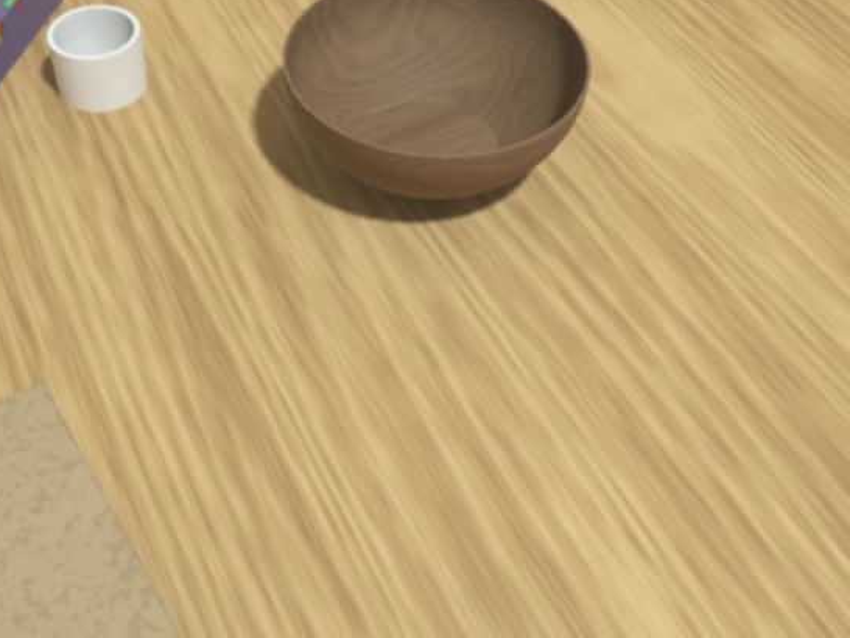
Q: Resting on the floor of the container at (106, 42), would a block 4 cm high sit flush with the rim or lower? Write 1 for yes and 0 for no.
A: 0
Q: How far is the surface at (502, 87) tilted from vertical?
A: 47 degrees
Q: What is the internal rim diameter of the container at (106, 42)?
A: 3 cm
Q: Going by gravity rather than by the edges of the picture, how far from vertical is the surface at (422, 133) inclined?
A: 90 degrees
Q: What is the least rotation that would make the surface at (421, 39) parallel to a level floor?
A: 52 degrees
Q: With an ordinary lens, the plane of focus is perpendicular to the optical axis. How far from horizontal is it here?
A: 41 degrees
